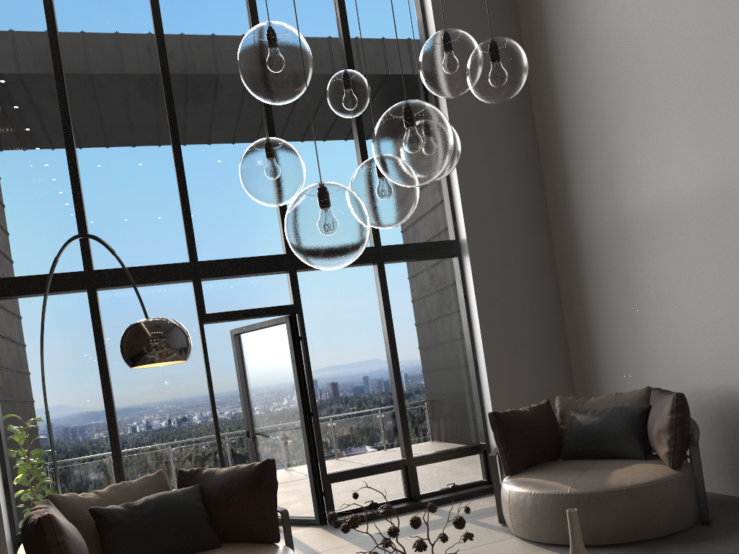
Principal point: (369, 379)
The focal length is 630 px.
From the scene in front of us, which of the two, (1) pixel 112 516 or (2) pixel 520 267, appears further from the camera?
(2) pixel 520 267

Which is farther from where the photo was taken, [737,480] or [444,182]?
[444,182]

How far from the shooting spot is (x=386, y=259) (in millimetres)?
6053

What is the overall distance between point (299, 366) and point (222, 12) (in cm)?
332

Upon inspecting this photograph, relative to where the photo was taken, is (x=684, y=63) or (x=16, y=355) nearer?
(x=684, y=63)

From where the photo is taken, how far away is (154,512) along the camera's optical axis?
367 cm

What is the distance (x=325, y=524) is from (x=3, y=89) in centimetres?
461

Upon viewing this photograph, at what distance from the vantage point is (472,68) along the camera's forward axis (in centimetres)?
190

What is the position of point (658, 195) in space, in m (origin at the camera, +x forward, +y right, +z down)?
(5.02, 2.30, -1.47)

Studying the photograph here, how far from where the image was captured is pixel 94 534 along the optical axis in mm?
3617

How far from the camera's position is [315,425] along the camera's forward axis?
229 inches

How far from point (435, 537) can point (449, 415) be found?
1.70 m

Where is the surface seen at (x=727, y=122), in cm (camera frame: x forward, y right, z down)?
(435, 246, -177)

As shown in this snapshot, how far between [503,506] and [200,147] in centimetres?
406

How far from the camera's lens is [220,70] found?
227 inches

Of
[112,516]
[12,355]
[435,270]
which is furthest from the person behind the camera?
[435,270]

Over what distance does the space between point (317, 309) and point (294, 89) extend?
3964 millimetres

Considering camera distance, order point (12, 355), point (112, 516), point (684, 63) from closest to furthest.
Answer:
1. point (112, 516)
2. point (684, 63)
3. point (12, 355)

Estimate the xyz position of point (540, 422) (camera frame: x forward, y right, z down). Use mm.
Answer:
(5024, 1357, 339)

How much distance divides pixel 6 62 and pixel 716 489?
21.9 ft

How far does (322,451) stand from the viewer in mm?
5791

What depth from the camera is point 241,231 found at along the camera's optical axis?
5.76 meters

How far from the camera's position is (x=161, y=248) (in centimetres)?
554
